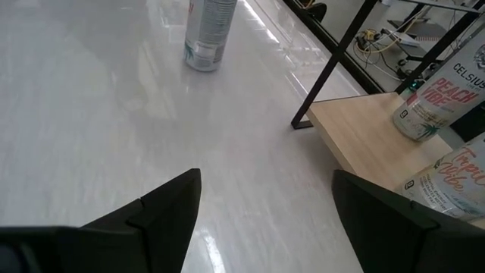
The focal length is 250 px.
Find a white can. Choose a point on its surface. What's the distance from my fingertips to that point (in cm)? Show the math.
Where the fingertips would meet: pixel (268, 179), depth ≈ 10.9 cm
White can: pixel (211, 12), depth ≈ 30.5 cm
Ahead = object depth - fingertip depth = 30.5 - 10.9 = 19.6 cm
Right of the fingertips ≈ -5.3 cm
Down from the fingertips ≈ -17.4 cm
Total distance = √(ahead² + right² + down²) = √(19.6² + (-5.3)² + (-17.4)²) = 26.7 cm
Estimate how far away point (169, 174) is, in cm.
25.3
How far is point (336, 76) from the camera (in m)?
0.484
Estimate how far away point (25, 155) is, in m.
0.221
